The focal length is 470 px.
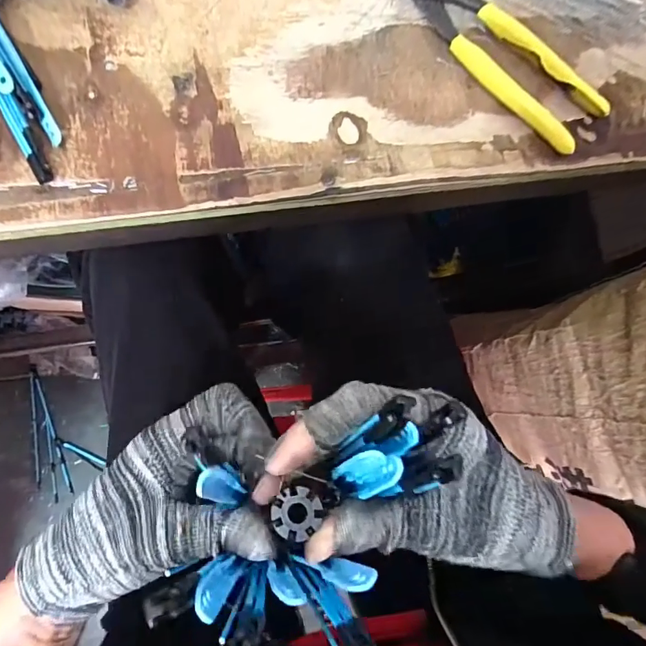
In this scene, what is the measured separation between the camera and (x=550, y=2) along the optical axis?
35.1cm

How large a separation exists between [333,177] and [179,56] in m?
0.13

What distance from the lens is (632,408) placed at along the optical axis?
1.588ft

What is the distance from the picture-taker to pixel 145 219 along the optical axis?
0.29 metres

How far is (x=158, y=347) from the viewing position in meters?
0.39

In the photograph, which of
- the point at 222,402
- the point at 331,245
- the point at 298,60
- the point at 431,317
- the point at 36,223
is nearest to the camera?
the point at 222,402

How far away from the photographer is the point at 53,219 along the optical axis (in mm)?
283

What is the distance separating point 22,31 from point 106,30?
0.05m

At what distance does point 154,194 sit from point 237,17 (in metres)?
0.14

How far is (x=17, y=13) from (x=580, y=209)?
99.6 cm

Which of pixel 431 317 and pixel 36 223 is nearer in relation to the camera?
pixel 36 223

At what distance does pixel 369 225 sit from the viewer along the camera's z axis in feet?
1.31

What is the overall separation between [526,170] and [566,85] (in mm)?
64

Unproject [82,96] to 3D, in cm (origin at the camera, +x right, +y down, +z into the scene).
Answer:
(-15.5, -14.5, 29.5)

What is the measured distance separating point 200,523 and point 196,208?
0.615ft

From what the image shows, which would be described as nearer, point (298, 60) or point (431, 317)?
point (298, 60)

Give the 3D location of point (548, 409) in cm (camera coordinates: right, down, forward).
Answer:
(27.7, 10.8, 59.8)

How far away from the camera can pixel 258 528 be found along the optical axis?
7.89 inches

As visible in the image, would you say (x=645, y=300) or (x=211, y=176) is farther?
(x=645, y=300)

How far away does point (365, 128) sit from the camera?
12.53 inches

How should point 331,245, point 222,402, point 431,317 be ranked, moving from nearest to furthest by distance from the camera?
point 222,402, point 331,245, point 431,317

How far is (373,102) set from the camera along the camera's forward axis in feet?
1.06

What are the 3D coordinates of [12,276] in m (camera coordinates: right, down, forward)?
(-0.521, -0.078, 0.752)
